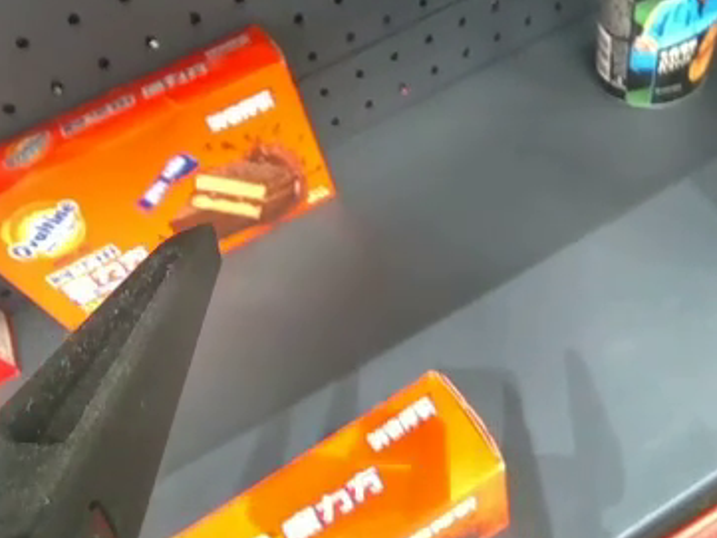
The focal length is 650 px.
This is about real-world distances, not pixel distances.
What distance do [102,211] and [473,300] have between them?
199 mm

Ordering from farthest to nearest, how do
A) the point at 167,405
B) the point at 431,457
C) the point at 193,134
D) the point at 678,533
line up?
the point at 193,134, the point at 678,533, the point at 431,457, the point at 167,405

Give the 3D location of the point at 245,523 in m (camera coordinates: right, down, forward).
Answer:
(-0.036, 0.081, 0.208)

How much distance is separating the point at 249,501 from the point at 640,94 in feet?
1.07

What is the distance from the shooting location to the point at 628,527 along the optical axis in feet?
0.89

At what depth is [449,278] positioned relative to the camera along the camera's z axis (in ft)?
1.18

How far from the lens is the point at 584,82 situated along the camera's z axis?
0.42 metres

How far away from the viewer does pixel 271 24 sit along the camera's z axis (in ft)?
1.19

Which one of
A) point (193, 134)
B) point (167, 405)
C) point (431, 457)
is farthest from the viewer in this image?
point (193, 134)

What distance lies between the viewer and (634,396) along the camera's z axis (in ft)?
0.99

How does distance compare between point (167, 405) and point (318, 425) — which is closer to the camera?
point (167, 405)

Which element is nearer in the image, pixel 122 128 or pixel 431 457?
pixel 431 457

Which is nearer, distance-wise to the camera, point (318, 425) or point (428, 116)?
point (318, 425)

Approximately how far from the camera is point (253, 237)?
404 mm

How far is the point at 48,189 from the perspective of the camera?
1.076 feet

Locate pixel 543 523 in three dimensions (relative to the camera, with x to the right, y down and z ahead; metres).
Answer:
(0.082, 0.113, 0.279)

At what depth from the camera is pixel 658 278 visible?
1.101ft

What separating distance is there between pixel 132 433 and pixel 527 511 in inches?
9.22

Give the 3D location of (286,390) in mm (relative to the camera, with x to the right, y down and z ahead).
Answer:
(-36, 63, 341)

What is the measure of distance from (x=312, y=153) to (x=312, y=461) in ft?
0.69

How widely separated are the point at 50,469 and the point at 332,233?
321mm

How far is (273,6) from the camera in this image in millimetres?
357

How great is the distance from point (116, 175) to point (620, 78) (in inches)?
11.38
